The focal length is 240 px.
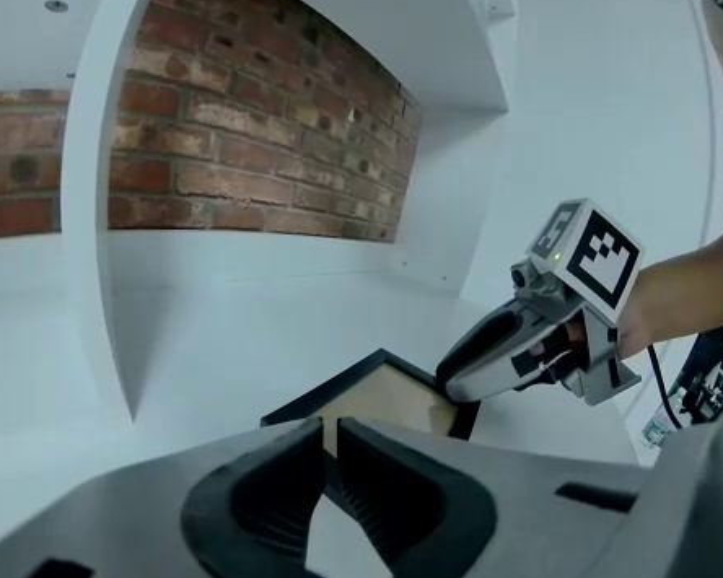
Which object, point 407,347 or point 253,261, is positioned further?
point 253,261

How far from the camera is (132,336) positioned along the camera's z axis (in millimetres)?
172

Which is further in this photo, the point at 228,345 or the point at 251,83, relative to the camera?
the point at 251,83

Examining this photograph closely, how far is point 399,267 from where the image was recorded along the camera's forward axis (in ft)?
2.497

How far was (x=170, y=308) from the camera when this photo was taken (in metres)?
0.238

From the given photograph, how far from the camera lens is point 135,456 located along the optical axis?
0.086m

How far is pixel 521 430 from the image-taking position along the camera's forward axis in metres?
0.196

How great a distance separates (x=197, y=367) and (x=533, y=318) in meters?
0.280

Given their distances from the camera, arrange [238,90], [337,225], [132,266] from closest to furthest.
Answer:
1. [132,266]
2. [238,90]
3. [337,225]

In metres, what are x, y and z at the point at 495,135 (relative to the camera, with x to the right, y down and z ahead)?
(0.354, -0.395, 0.555)

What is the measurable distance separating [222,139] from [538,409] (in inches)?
23.34

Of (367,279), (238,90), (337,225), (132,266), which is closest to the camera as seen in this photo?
(132,266)

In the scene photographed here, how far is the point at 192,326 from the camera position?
221mm

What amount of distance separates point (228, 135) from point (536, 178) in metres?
0.674

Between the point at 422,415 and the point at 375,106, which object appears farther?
the point at 375,106

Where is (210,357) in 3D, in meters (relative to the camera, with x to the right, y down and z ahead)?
(-0.133, 0.061, 0.189)

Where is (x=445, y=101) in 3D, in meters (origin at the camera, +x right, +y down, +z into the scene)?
(0.240, -0.512, 0.580)

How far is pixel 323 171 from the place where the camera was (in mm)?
550

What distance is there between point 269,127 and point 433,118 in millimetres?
488

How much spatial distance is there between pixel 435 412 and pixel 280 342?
0.164m

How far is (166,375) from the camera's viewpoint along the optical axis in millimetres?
150

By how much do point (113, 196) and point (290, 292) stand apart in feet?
1.026

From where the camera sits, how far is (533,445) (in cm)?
18.0
